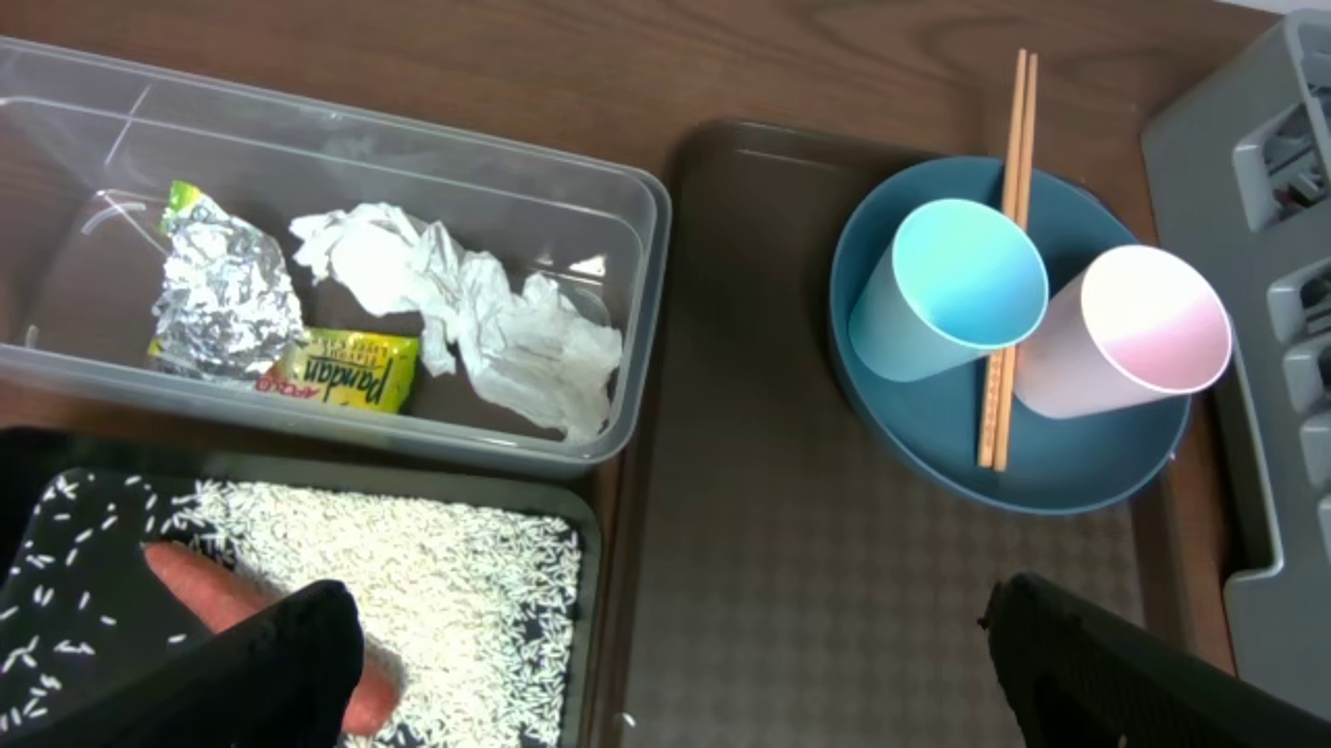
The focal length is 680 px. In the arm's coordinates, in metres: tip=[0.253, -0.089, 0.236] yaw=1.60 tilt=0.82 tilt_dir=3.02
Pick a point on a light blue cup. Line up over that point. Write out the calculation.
Light blue cup: at (953, 300)
Spot straight below the gripper: (585, 619)
Offset right in the image: about 0.184 m
Offset up in the image: about 0.163 m
Image right, in the arm's axes = (cos(yaw), sin(yaw)) = (cos(1.60), sin(1.60)) = (-0.029, 1.000)
Image up, in the arm's axes = (-sin(yaw), cos(yaw)) = (-1.000, -0.029)
Move = offset right * image right + offset up * image up = 0.184 * (-0.029, 1.000) + 0.163 * (-1.000, -0.029) = (-0.168, 0.179) m
Goal = tip + move = (0.253, -0.089) + (-0.168, 0.179) = (0.085, 0.090) m
Length of the move = sqrt((-0.168)^2 + 0.179^2) = 0.245 m
Lined up already (within 0.02 m)? 0.245 >= 0.02, so no
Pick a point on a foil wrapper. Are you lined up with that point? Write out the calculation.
Foil wrapper: at (229, 304)
Spot straight below the gripper: (585, 619)
Offset right in the image: about -0.181 m
Offset up in the image: about 0.142 m
Image right, in the arm's axes = (cos(yaw), sin(yaw)) = (cos(1.60), sin(1.60)) = (-0.029, 1.000)
Image up, in the arm's axes = (-sin(yaw), cos(yaw)) = (-1.000, -0.029)
Move = offset right * image right + offset up * image up = -0.181 * (-0.029, 1.000) + 0.142 * (-1.000, -0.029) = (-0.137, -0.185) m
Goal = tip + move = (0.253, -0.089) + (-0.137, -0.185) = (0.116, -0.274) m
Length of the move = sqrt((-0.137)^2 + (-0.185)^2) = 0.230 m
Lined up (within 0.02 m)? 0.230 >= 0.02, so no
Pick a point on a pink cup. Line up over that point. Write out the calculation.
Pink cup: at (1130, 345)
Spot straight below the gripper: (585, 619)
Offset right in the image: about 0.280 m
Offset up in the image: about 0.141 m
Image right, in the arm's axes = (cos(yaw), sin(yaw)) = (cos(1.60), sin(1.60)) = (-0.029, 1.000)
Image up, in the arm's axes = (-sin(yaw), cos(yaw)) = (-1.000, -0.029)
Move = offset right * image right + offset up * image up = 0.280 * (-0.029, 1.000) + 0.141 * (-1.000, -0.029) = (-0.149, 0.276) m
Goal = tip + move = (0.253, -0.089) + (-0.149, 0.276) = (0.104, 0.187) m
Length of the move = sqrt((-0.149)^2 + 0.276^2) = 0.314 m
Lined up already (within 0.02 m)? 0.314 >= 0.02, so no
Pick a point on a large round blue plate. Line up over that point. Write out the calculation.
Large round blue plate: at (1084, 460)
Spot straight below the gripper: (585, 619)
Offset right in the image: about 0.261 m
Offset up in the image: about 0.083 m
Image right, in the arm's axes = (cos(yaw), sin(yaw)) = (cos(1.60), sin(1.60)) = (-0.029, 1.000)
Image up, in the arm's axes = (-sin(yaw), cos(yaw)) = (-1.000, -0.029)
Move = offset right * image right + offset up * image up = 0.261 * (-0.029, 1.000) + 0.083 * (-1.000, -0.029) = (-0.091, 0.259) m
Goal = tip + move = (0.253, -0.089) + (-0.091, 0.259) = (0.162, 0.170) m
Length of the move = sqrt((-0.091)^2 + 0.259^2) = 0.275 m
Lined up already (within 0.02 m)? 0.275 >= 0.02, so no
